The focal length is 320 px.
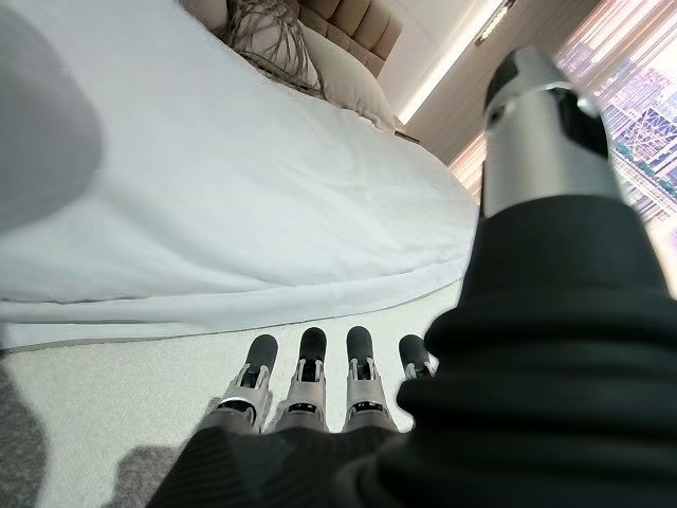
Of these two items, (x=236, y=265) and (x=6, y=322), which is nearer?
(x=6, y=322)

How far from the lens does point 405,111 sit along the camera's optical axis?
293.4 cm

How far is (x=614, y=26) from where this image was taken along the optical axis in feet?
7.224

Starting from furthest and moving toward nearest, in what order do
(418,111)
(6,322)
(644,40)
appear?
1. (418,111)
2. (644,40)
3. (6,322)

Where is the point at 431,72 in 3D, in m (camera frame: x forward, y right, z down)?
(2.684, 0.754, -1.564)

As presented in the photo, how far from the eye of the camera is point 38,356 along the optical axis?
0.657 ft

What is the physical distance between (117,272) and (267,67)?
1091mm

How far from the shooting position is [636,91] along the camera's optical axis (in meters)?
2.218

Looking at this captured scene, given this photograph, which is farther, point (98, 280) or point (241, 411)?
point (98, 280)

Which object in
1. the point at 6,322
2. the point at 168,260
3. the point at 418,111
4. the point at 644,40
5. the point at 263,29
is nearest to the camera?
the point at 6,322

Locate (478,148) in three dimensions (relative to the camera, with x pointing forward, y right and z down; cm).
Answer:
(282.5, 120.5, -98.3)

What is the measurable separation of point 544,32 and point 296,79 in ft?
7.244

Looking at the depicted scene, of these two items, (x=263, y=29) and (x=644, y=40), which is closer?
(x=263, y=29)

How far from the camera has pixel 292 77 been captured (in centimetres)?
118.2

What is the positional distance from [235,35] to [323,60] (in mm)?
408

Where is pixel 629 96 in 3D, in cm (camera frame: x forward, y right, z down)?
(224.5, 200.7, -114.9)

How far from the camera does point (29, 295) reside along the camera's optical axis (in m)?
0.217

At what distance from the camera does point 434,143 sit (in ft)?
9.756

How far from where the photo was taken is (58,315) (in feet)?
0.712

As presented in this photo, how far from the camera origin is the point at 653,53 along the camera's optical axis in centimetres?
209.8

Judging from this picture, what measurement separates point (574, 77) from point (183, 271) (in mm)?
3175

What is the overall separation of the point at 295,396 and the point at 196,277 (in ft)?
0.672
